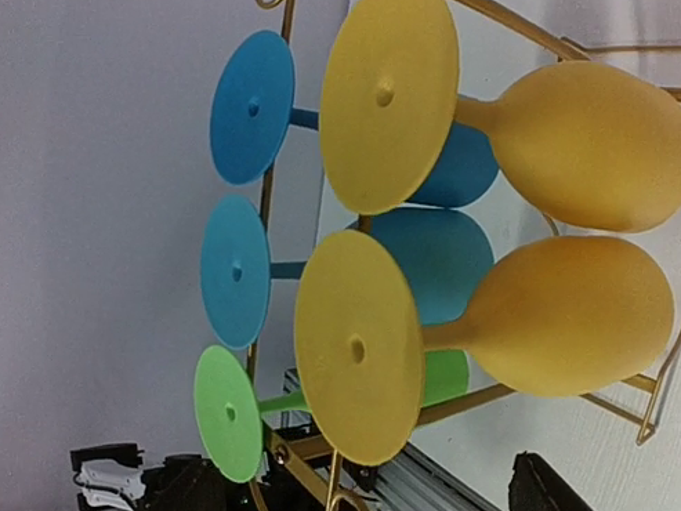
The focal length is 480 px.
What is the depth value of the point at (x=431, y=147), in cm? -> approximately 12.0 cm
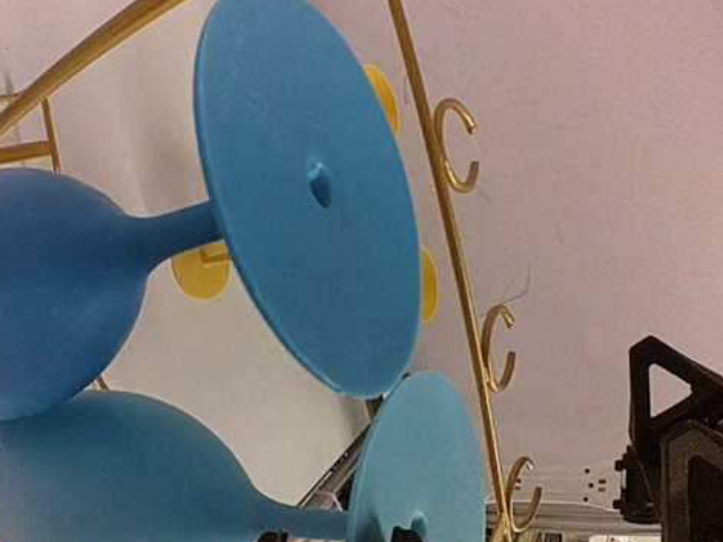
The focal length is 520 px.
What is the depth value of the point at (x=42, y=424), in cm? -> approximately 13.4 cm
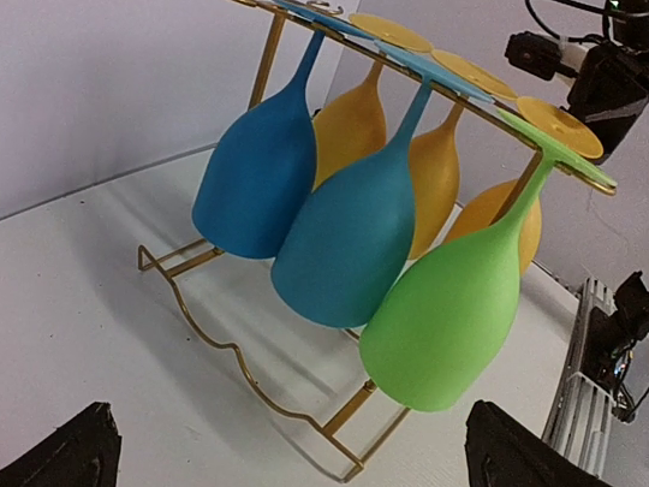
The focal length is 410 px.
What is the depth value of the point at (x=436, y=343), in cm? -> approximately 21.5 cm
